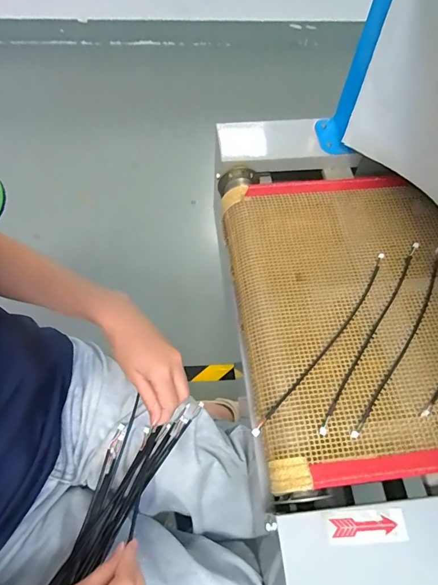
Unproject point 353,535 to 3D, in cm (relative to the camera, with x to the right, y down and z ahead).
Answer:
(11.6, 21.1, 31.2)

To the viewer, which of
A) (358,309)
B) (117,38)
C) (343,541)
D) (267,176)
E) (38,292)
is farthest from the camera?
(117,38)

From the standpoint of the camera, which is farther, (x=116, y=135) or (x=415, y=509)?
(x=116, y=135)

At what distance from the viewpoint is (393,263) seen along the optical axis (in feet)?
1.562

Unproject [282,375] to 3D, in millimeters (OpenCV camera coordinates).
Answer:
(69, 90, 396)

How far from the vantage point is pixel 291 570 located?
301mm

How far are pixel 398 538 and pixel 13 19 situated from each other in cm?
258.3

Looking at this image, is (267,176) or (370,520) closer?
(370,520)

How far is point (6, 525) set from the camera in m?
0.354

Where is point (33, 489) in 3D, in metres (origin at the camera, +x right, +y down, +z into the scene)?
(-0.194, 0.205, 0.373)

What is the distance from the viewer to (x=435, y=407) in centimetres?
38.6

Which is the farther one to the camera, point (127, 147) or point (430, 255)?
point (127, 147)

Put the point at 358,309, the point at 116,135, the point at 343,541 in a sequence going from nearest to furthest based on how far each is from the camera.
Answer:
the point at 343,541, the point at 358,309, the point at 116,135

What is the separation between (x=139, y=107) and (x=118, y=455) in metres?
2.212

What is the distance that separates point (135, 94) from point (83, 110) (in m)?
0.332

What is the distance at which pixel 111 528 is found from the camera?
1.269 feet

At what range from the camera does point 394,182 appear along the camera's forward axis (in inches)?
21.29

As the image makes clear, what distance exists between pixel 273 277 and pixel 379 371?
6.48 inches

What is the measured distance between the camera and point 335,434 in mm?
363

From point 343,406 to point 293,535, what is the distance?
131 mm

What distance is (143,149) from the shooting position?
7.703ft

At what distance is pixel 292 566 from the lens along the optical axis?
30.2 cm
